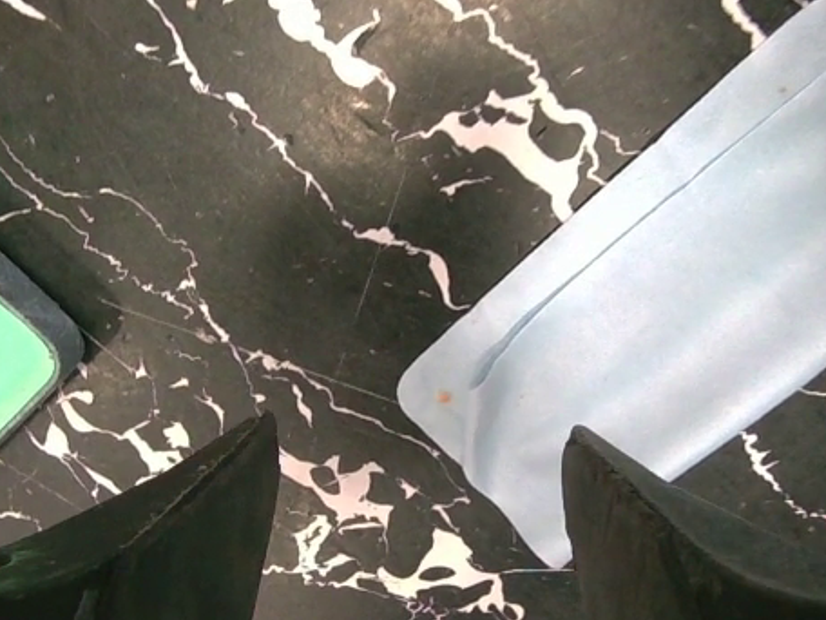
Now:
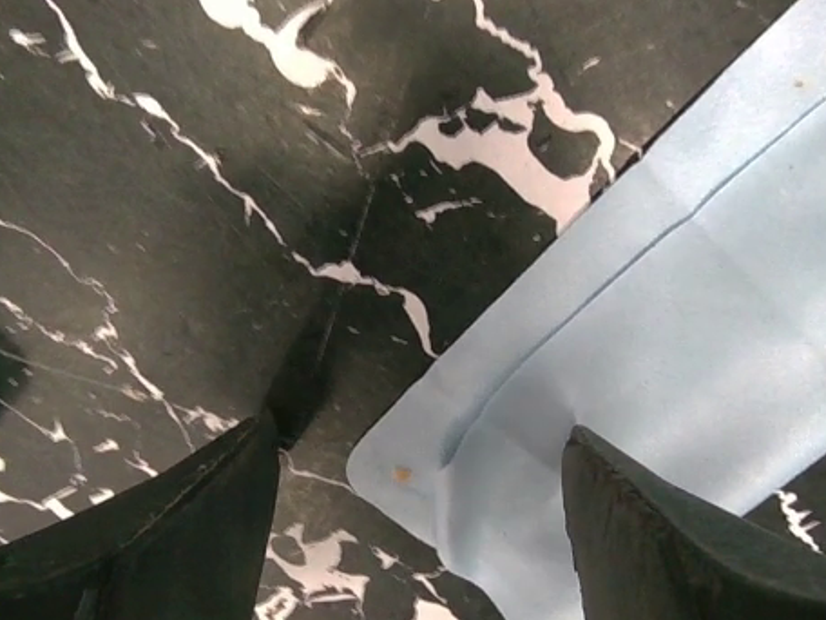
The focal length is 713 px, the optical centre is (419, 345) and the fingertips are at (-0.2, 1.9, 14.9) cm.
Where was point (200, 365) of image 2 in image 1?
[261, 313]
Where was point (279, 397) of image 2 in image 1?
[325, 342]
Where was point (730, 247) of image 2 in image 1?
[718, 214]
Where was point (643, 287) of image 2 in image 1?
[646, 244]
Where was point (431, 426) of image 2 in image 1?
[464, 358]
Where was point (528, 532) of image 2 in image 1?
[540, 454]
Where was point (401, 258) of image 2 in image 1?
[427, 224]
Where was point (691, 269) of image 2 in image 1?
[685, 231]
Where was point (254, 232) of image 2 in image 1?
[311, 202]
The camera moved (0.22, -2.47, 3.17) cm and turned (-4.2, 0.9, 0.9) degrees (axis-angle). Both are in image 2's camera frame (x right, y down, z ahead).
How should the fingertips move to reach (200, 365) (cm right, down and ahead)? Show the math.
Same point in image 1: (261, 313)
Lens distortion: small
With the camera's turn undone = (261, 313) rotated by (4.2, -0.9, -0.9) degrees = (247, 263)
Parallax in y = 263 − 365 = -102 px
Pixels from centre = 263 − 345 = -82 px
Depth = (focal length × move down − pixels from centre × move ahead) / parallax = (713 × (-2.47) − (-82) × 3.17) / (-102) = (-1761.11 − (-259.94)) / (-102) = -1501.17 / (-102) = 14.7 cm
Right of the camera = (x − centre x) × depth / focal length = (200 − 419) × 14.7 / 713 = -4.5 cm
Down from the camera = (y − centre y) × depth / focal length = (365 − 345) × 14.7 / 713 = 0.4 cm
Offset = (right, down, depth) − fingertips = (-4.5, 0.4, 14.7) − (-0.2, 1.9, 14.9) = (-4.3, -1.5, -0.2) cm
Between the fingers? maybe
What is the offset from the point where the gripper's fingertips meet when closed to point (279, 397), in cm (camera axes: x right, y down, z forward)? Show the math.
Same point in image 1: (325, 342)
Lens distortion: small
With the camera's turn undone = (325, 342) rotated by (4.2, -0.9, -0.9) degrees = (313, 291)
Parallax in y = 291 − 397 = -106 px
Pixels from centre = 291 − 345 = -54 px
Depth = (focal length × move down − pixels from centre × move ahead) / parallax = (713 × (-2.47) − (-54) × 3.17) / (-106) = (-1761.11 − (-171.18)) / (-106) = -1589.93 / (-106) = 15.0 cm
Right of the camera = (x − centre x) × depth / focal length = (279 − 419) × 15.0 / 713 = -2.9 cm
Down from the camera = (y − centre y) × depth / focal length = (397 − 345) × 15.0 / 713 = 1.1 cm
Offset = (right, down, depth) − fingertips = (-2.9, 1.1, 15.0) − (-0.2, 1.9, 14.9) = (-2.7, -0.8, 0.1) cm
Between the fingers? maybe
